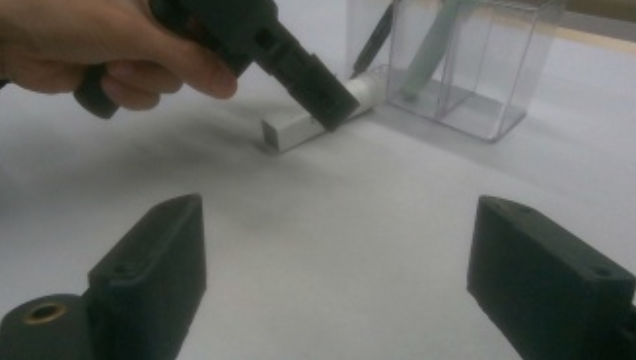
Pixel (316, 310) has a depth from the camera of 18.4 cm.
Pixel (55, 253) appears at a camera distance of 20.9 cm.
Of pixel (493, 250) and pixel (440, 199), the camera is closer to pixel (493, 250).
The distance from the camera to pixel (106, 143) is 28.6 cm.
